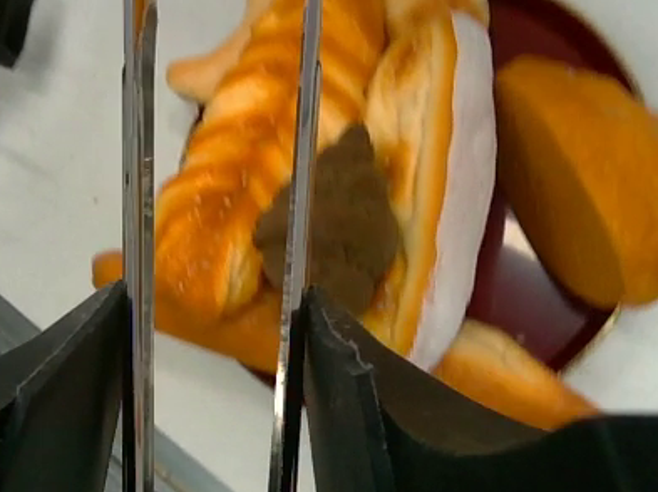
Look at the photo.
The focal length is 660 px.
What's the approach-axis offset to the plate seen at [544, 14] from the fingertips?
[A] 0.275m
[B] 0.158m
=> [A] 0.275m
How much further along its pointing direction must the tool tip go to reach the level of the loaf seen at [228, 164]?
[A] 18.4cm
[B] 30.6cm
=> [A] 18.4cm
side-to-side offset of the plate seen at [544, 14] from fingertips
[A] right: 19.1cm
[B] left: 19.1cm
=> [A] right: 19.1cm
